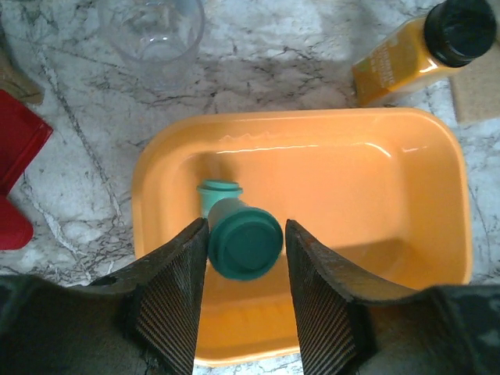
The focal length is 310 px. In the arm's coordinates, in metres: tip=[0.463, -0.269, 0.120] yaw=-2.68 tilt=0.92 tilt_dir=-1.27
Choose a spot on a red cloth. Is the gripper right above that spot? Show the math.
Red cloth: at (25, 133)
Where the gripper would land: (236, 225)
Offset right in the picture ≈ -0.146 m
Offset up in the picture ≈ 0.063 m
Picture right, in the arm's axes = (cos(yaw), sin(yaw)) = (cos(-2.68), sin(-2.68)) = (-0.895, -0.445)
Picture up, in the arm's axes = (-sin(yaw), cos(yaw)) = (0.445, -0.895)
Move = offset right × picture right + offset up × picture up = -0.146 × (-0.895, -0.445) + 0.063 × (0.445, -0.895) = (0.159, 0.009) m
New position = tip + move = (0.463, -0.269) + (0.159, 0.009) = (0.622, -0.260) m
Length of the move = √(0.159² + 0.009²) = 0.159 m
Lined up (within 0.02 m)? 0.159 ≥ 0.02, so no
